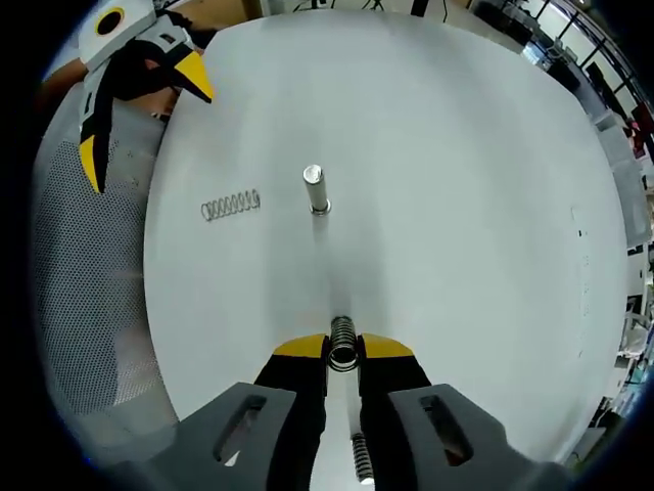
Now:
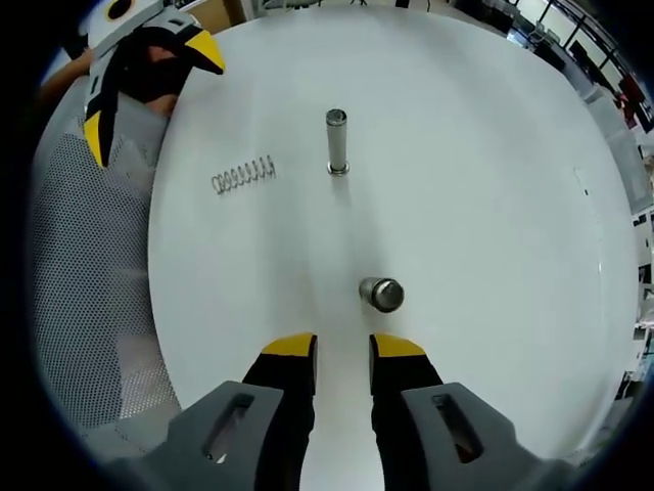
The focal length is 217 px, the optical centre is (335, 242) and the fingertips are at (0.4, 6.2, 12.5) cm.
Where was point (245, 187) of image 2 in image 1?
[232, 217]
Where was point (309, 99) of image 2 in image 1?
[306, 123]
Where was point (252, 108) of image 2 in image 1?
[245, 130]
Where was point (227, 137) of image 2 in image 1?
[220, 160]
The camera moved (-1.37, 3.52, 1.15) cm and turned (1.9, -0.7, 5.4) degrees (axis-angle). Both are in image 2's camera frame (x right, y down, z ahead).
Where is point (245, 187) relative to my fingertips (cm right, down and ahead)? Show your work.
Match in image 1: (232, 217)
Lens distortion: small
Corrected for the turn = (232, 217) rotated by (-1.9, 0.7, -5.4) degrees = (234, 234)
Parallax in y = 234 − 187 = 47 px
Pixels from centre = 234 − 242 = -8 px
Depth = (focal length × move down − pixels from centre × move ahead) / parallax = (217 × 3.52 − (-8) × 1.15) / 47 = (763.84 − (-9.2)) / 47 = 773.04 / 47 = 16.4 cm
Right of the camera ≈ -7.4 cm
Down from the camera ≈ -4.5 cm
From the fingertips = (right, down, depth) − fingertips = (-7.4, -4.5, 16.4) − (0.4, 6.2, 12.5) = (-7.8, -10.7, 3.9) cm
Between the fingers? no
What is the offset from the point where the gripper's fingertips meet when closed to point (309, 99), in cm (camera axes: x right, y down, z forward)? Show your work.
Match in image 1: (306, 123)
Lens distortion: too large to triangulate
Estimated depth ≈ 17.4 cm
Right of the camera ≈ -2.5 cm
Down from the camera ≈ -13.6 cm
From the fingertips = (right, down, depth) − fingertips = (-2.5, -13.6, 17.4) − (0.4, 6.2, 12.5) = (-2.9, -19.8, 4.9) cm
Between the fingers? no
